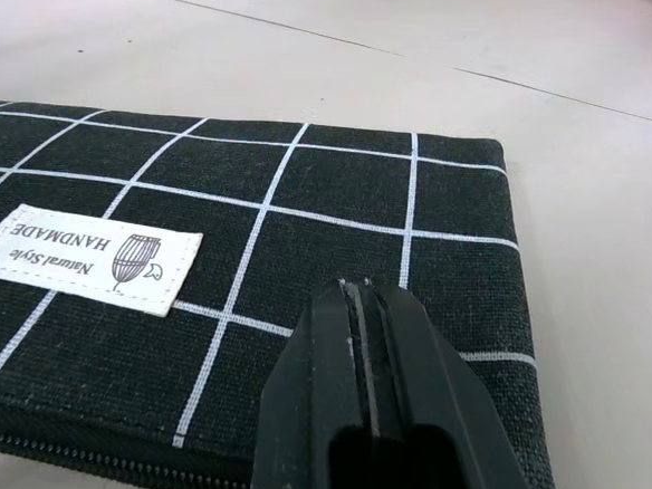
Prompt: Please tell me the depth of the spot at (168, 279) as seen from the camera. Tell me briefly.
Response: Around 108 mm.

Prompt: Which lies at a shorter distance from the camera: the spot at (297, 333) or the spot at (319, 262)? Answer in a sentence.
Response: It looks like the spot at (297, 333) is nearer.

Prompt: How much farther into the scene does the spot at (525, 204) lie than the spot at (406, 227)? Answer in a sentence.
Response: That's about 33 mm.

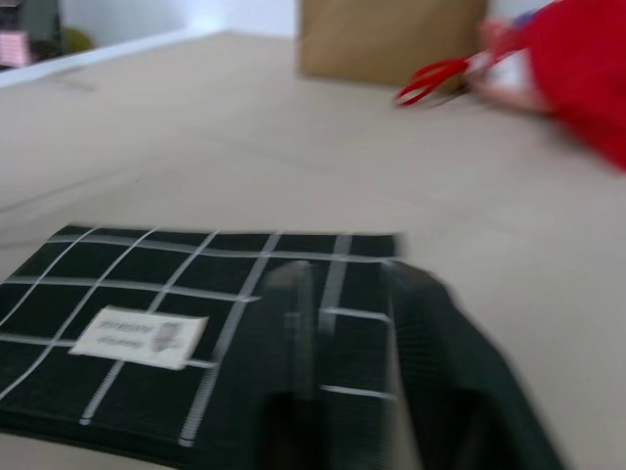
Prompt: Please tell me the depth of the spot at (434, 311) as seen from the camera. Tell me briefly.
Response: Around 72 mm.

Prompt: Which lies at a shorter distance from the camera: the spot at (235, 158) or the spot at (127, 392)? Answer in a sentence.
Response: It looks like the spot at (127, 392) is nearer.

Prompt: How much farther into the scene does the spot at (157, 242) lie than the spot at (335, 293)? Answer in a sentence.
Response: That's about 34 mm.

